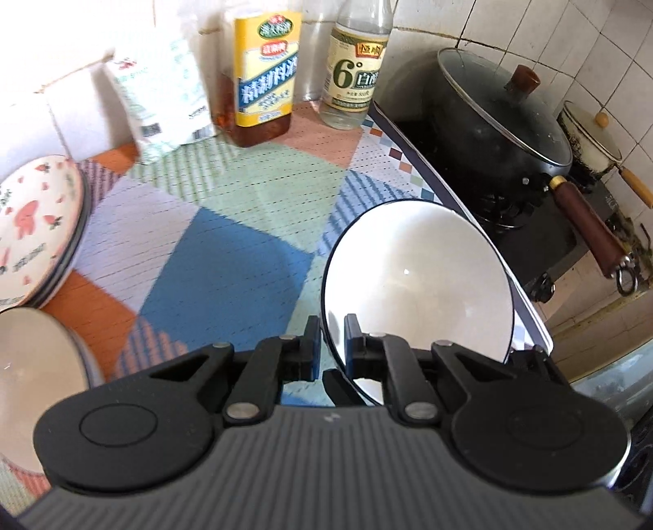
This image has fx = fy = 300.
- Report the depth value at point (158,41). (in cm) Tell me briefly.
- Relative to the camera, point (158,41) sits at a depth of 22.4 centimeters.
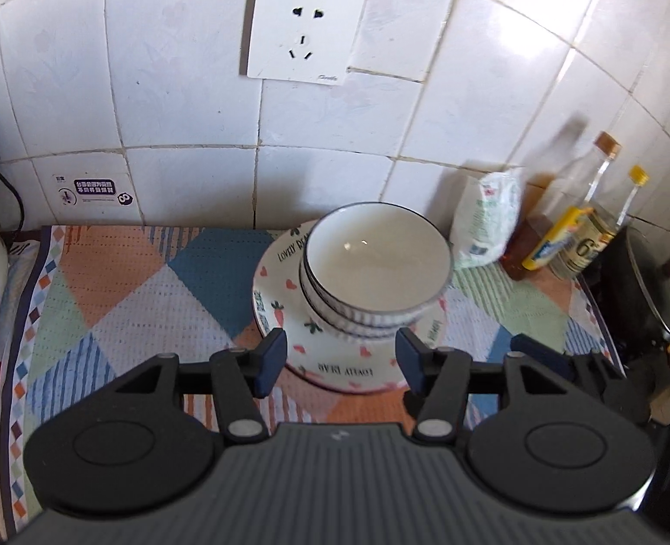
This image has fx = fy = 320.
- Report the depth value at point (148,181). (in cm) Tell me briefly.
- Relative to the camera, point (148,181) sits at a depth of 32.1 centimeters.
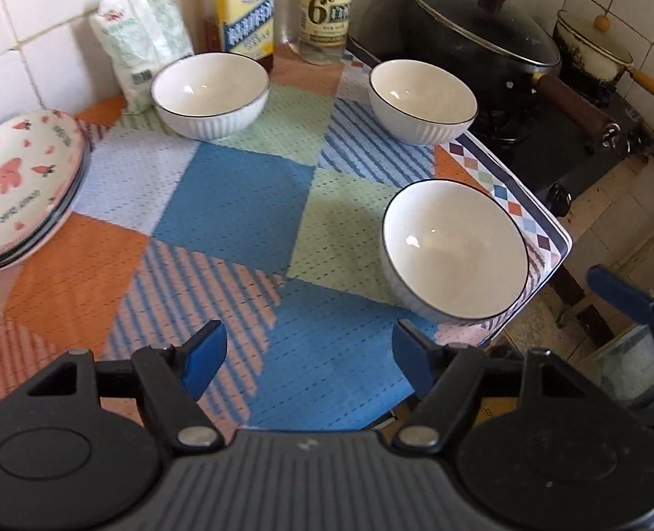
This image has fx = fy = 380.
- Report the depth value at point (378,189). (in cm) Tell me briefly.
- Relative to the camera, point (378,189) sits at a depth of 36.1 centimeters.
